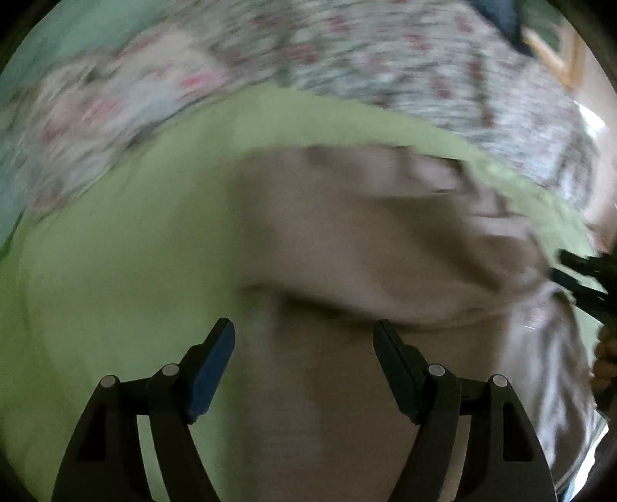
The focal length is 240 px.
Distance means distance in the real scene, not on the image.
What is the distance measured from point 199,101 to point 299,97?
0.175 meters

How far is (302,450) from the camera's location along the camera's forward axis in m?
0.111

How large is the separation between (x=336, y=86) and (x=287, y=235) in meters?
0.380

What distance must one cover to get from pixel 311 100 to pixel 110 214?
1.179 feet

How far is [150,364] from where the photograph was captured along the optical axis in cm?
12.1

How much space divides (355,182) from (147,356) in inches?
10.01

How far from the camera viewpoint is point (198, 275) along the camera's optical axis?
165 millimetres

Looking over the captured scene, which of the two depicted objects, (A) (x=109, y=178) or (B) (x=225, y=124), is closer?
(A) (x=109, y=178)

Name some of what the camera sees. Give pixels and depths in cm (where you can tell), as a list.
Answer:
- sweater [366,239]
- sheet [115,270]: 15.4 cm

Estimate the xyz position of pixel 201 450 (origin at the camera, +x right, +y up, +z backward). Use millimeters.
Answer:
(-59, -111, -96)

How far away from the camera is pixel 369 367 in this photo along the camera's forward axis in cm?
14.6

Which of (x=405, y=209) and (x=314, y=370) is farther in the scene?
(x=405, y=209)

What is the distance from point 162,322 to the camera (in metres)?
0.140

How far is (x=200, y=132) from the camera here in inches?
10.70

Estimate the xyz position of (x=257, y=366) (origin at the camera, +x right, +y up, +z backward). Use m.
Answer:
(-0.028, -0.066, -0.135)

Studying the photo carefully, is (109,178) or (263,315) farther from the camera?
(109,178)

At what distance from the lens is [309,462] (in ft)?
0.352

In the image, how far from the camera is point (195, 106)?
0.994 ft
